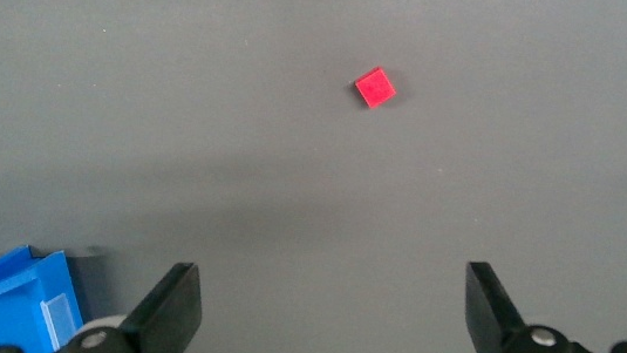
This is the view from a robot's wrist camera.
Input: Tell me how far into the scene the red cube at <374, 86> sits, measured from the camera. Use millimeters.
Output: Around 556 millimeters.
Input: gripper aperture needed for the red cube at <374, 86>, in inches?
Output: 1.5 inches, roughly.
